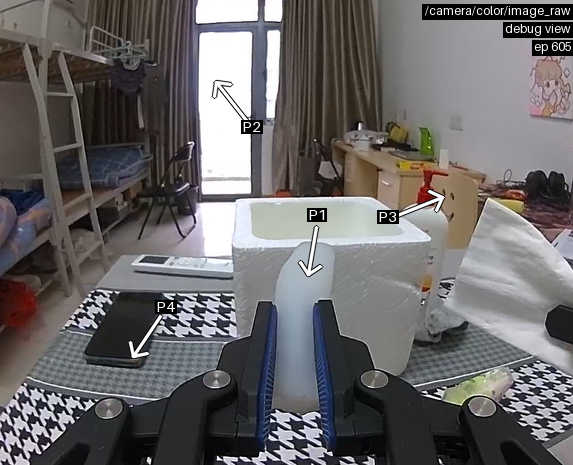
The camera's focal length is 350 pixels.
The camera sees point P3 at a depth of 47 in.
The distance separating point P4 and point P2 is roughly 147 in.
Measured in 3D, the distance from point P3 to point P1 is 48 in.
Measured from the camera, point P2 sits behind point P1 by 136 in.
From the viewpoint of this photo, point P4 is 14 in away.
